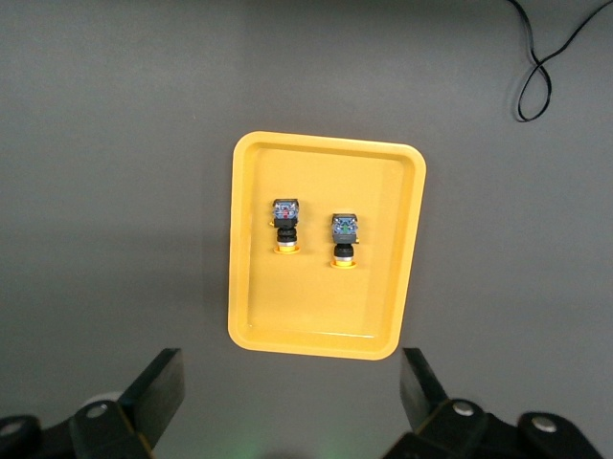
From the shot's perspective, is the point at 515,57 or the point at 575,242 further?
the point at 575,242

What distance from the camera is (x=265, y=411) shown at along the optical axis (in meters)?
0.641

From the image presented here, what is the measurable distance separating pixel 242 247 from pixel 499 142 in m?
0.394

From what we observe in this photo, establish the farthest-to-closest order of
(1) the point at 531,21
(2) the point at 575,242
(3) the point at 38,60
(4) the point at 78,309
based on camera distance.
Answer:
(4) the point at 78,309 > (2) the point at 575,242 > (3) the point at 38,60 > (1) the point at 531,21

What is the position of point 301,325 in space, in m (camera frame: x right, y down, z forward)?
(-0.013, 0.152, 0.595)

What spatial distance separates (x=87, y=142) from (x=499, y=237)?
62.2 cm

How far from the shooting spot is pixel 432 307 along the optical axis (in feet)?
1.911

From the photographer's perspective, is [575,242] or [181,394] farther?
[575,242]

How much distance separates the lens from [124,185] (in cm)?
54.8

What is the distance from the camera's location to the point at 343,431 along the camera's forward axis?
2.124ft

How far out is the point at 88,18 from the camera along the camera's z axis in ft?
1.614

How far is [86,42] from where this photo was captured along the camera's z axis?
0.500 m

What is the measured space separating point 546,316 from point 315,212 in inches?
15.80

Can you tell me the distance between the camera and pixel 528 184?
1.737ft

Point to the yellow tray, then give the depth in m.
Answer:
(383,172), 0.529 m

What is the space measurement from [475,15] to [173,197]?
1.583 ft

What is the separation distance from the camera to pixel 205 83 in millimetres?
509

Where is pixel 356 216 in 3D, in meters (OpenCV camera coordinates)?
(0.070, -0.021, 0.546)
